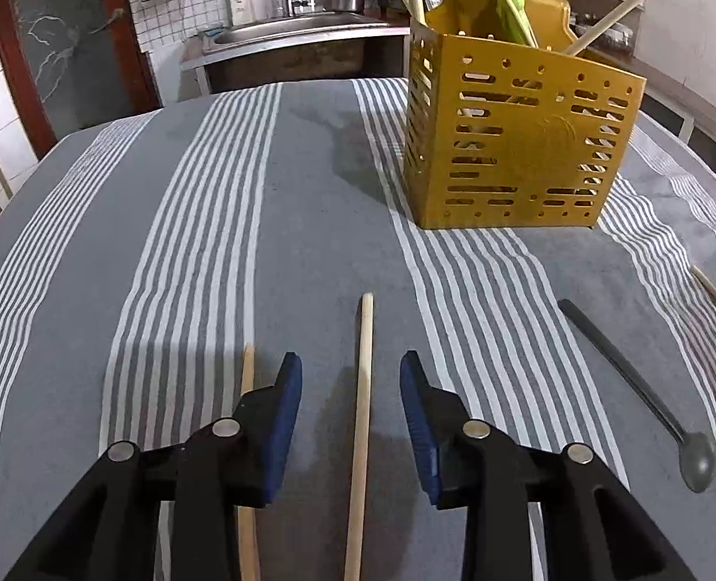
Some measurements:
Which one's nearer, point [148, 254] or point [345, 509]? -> Point [345, 509]
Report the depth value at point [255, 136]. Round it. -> 31 cm
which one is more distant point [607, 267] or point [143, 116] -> Point [143, 116]
